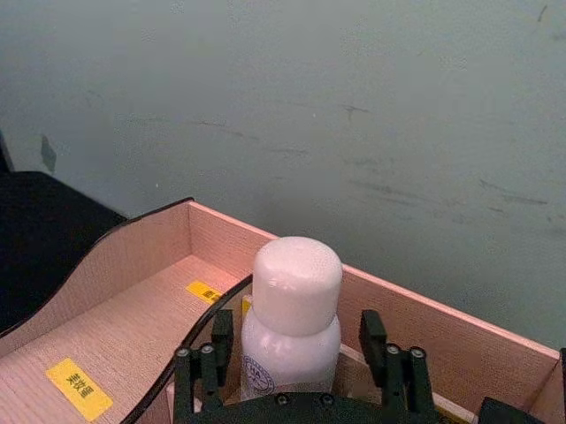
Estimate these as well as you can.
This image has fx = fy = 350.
Tell me the distance from the camera to the bottle near column 294, row 305. Give it in millimeters.
128 mm
Estimate the distance between the camera and pixel column 173, row 90. Give it in millimeters.
395 mm
Do you think pixel column 550, row 205 or pixel column 195, row 177 is closer to the camera?
pixel column 550, row 205
Compared with pixel column 325, row 368, is pixel column 222, row 177 farther from the camera?
yes
does the camera sit more than 600 mm from pixel column 454, row 84
no
Say how far pixel column 195, row 177 is from the bottle near column 294, row 305. Give it in millimeters.
327 mm
Need depth of pixel column 462, row 88 from the camera. Give it in millimeters.
227 mm
